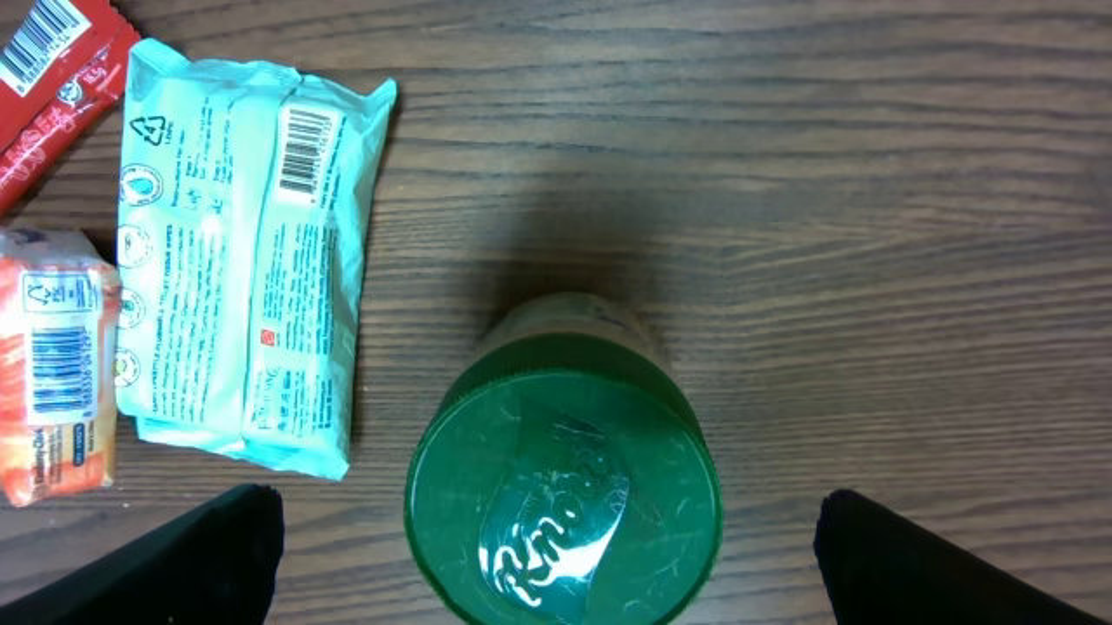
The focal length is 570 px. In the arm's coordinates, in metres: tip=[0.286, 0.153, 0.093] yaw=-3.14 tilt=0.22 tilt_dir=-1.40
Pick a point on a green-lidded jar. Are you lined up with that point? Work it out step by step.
Green-lidded jar: at (565, 497)
Spot straight below the gripper: (554, 466)
Error right in the picture ~ 0.002 m
Error up in the picture ~ -0.006 m
Picture right, in the arm's axes = (cos(yaw), sin(yaw)) = (cos(-3.14), sin(-3.14)) = (-1.000, -0.002)
Picture up, in the arm's axes = (-sin(yaw), cos(yaw)) = (0.002, -1.000)
Move = error right * picture right + error up * picture up = 0.002 * (-1.000, -0.002) + (-0.006) * (0.002, -1.000) = (-0.002, 0.006) m
Goal = tip + move = (0.286, 0.153) + (-0.002, 0.006) = (0.284, 0.159) m
Distance to move = sqrt((-0.002)**2 + 0.006**2) = 0.006 m
Lined up (within 0.02 m)? 0.006 < 0.02, so yes
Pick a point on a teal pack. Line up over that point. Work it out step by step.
Teal pack: at (252, 139)
Spot straight below the gripper: (554, 466)
Error right in the picture ~ -0.094 m
Error up in the picture ~ 0.068 m
Picture right, in the arm's axes = (cos(yaw), sin(yaw)) = (cos(-3.14), sin(-3.14)) = (-1.000, -0.002)
Picture up, in the arm's axes = (-sin(yaw), cos(yaw)) = (0.002, -1.000)
Move = error right * picture right + error up * picture up = -0.094 * (-1.000, -0.002) + 0.068 * (0.002, -1.000) = (0.094, -0.068) m
Goal = tip + move = (0.286, 0.153) + (0.094, -0.068) = (0.380, 0.085) m
Distance to move = sqrt(0.094**2 + (-0.068)**2) = 0.116 m
Lined up already (within 0.02 m)? 0.116 >= 0.02, so no
